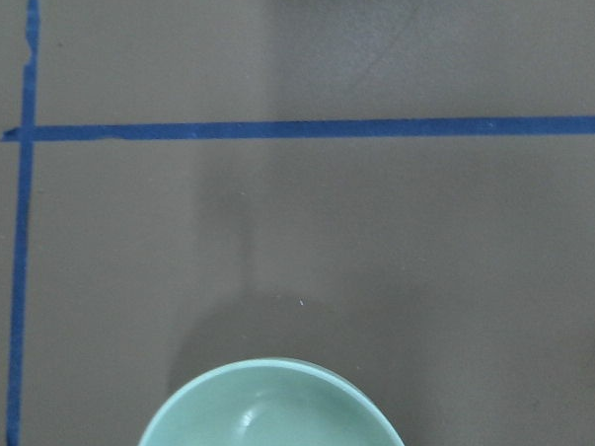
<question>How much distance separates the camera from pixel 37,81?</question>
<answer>It's about 29.3 cm away.</answer>
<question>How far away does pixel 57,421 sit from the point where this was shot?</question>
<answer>Looks like 28.7 cm.</answer>
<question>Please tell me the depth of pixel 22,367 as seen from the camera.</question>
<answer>It's roughly 29.1 cm from the lens.</answer>
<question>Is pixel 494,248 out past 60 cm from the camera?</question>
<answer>no</answer>
